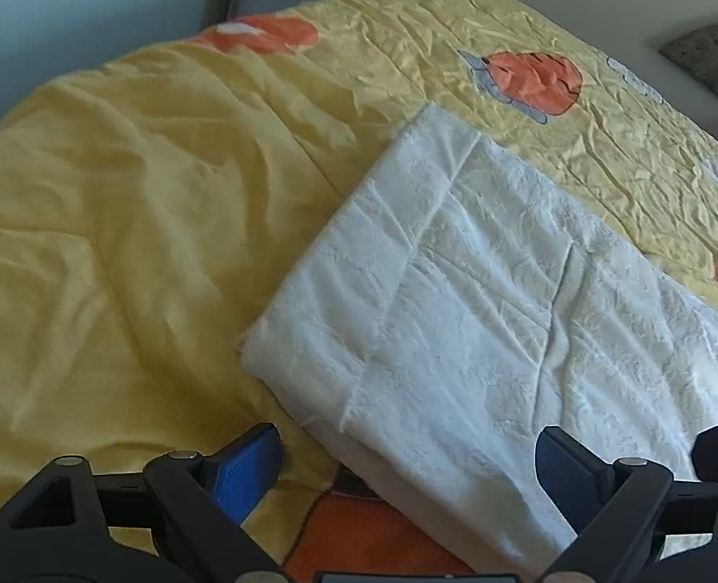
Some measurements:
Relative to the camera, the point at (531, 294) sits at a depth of 9 inches.
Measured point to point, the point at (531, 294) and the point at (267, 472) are 6 inches apart.
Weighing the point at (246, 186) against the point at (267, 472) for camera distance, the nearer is the point at (267, 472).
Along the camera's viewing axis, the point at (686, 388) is 9 inches out.
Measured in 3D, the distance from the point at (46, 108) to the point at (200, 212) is 4 inches.
